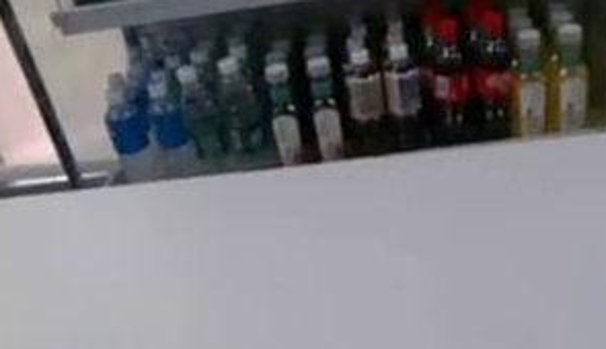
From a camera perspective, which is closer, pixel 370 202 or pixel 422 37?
pixel 370 202

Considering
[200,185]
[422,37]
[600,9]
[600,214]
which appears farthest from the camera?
[422,37]

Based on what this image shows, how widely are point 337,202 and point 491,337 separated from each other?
12.9 centimetres

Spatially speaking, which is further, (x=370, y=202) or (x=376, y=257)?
(x=370, y=202)

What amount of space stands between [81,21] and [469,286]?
1.051 m

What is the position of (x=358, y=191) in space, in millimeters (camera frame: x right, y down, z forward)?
(30, 10, 359)

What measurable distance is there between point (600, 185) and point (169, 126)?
101.8cm

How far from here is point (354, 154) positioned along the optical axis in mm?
1253

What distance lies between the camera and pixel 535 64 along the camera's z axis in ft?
3.792

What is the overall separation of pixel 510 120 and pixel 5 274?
1010mm

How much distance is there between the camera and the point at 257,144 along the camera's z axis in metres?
1.270

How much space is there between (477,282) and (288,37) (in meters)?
1.134

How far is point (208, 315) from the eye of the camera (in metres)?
0.291

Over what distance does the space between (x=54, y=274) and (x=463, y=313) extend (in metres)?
0.202

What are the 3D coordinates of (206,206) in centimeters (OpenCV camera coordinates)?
(-5.1, 1.8, 37.2)

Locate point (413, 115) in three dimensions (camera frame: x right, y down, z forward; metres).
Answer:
(0.201, -0.103, 1.212)

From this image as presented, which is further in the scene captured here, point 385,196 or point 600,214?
point 385,196

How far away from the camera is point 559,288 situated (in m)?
0.263

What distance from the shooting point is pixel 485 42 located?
114.5cm

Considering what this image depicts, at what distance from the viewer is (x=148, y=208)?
1.250 ft

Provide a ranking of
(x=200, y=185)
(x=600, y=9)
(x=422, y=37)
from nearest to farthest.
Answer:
(x=200, y=185) → (x=600, y=9) → (x=422, y=37)

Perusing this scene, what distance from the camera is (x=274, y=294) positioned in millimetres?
296

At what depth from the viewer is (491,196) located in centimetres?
33.0
